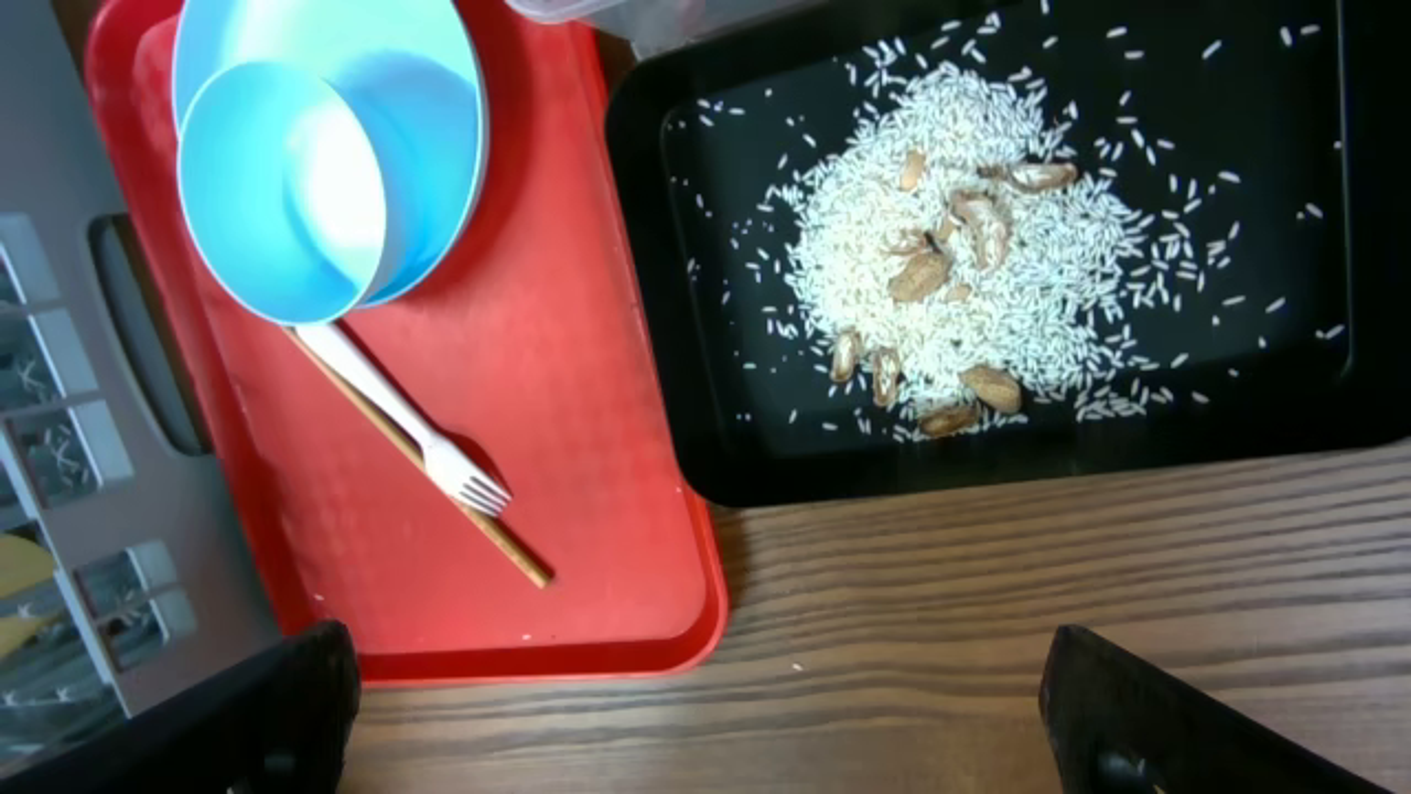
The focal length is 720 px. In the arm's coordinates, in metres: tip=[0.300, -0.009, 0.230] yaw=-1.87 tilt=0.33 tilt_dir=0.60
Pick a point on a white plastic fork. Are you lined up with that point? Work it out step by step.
White plastic fork: pixel (453, 473)
Going straight down, the gripper lands at: (841, 360)
Offset right in the image ≈ -0.202 m
Offset up in the image ≈ -0.071 m
Image right, in the arm's axes = (cos(yaw), sin(yaw)) = (cos(-1.87), sin(-1.87)) = (-0.295, -0.956)
Image up, in the arm's axes = (-sin(yaw), cos(yaw)) = (0.956, -0.295)
Move = offset right * image right + offset up * image up = -0.202 * (-0.295, -0.956) + (-0.071) * (0.956, -0.295) = (-0.008, 0.214) m
Goal = tip + move = (0.300, -0.009) + (-0.008, 0.214) = (0.292, 0.205) m
Length of the move = sqrt((-0.008)^2 + 0.214^2) = 0.214 m
Lined up (within 0.02 m)? 0.214 >= 0.02, so no
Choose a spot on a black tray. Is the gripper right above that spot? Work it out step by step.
Black tray: pixel (1257, 106)
Going straight down, the gripper lands at: (841, 360)
Offset right in the image ≈ 0.143 m
Offset up in the image ≈ 0.101 m
Image right, in the arm's axes = (cos(yaw), sin(yaw)) = (cos(-1.87), sin(-1.87)) = (-0.295, -0.956)
Image up, in the arm's axes = (-sin(yaw), cos(yaw)) = (0.956, -0.295)
Move = offset right * image right + offset up * image up = 0.143 * (-0.295, -0.956) + 0.101 * (0.956, -0.295) = (0.054, -0.167) m
Goal = tip + move = (0.300, -0.009) + (0.054, -0.167) = (0.354, -0.176) m
Length of the move = sqrt(0.054^2 + (-0.167)^2) = 0.176 m
Lined up (within 0.02 m)? 0.176 >= 0.02, so no
